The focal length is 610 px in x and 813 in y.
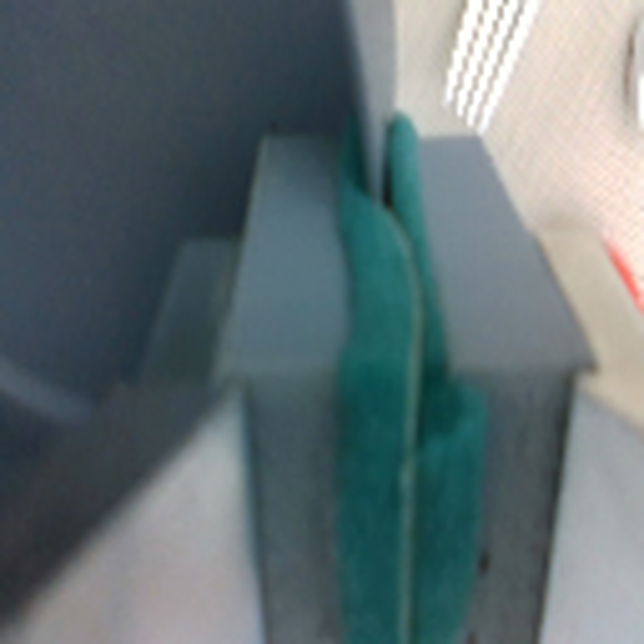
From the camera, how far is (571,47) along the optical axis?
8.54 inches

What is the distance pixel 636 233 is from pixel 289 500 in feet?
0.72

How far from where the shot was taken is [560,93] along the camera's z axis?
8.71 inches

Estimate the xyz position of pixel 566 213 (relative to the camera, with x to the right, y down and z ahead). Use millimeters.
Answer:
(94, -33, 236)

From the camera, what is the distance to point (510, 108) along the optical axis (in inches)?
8.71

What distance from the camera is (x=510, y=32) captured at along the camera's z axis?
0.21 m

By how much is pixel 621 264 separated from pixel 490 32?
8.4cm

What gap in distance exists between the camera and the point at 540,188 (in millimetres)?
233

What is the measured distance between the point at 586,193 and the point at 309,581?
0.21 m

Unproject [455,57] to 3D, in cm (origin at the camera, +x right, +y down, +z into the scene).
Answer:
(4.7, -7.1, 21.6)

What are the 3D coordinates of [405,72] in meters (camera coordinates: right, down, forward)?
(0.029, -0.068, 0.217)

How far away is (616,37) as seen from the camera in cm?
21.7

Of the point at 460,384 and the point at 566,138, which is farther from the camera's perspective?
the point at 566,138

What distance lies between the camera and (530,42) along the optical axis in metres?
0.22

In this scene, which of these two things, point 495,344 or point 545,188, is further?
point 545,188

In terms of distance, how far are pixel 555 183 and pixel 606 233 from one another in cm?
2.7

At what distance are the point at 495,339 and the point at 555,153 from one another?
193 mm

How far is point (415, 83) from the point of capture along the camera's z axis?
0.22 m

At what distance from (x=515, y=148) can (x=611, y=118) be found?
0.04 metres

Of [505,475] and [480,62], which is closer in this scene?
[505,475]

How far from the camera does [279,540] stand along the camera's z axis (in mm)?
62
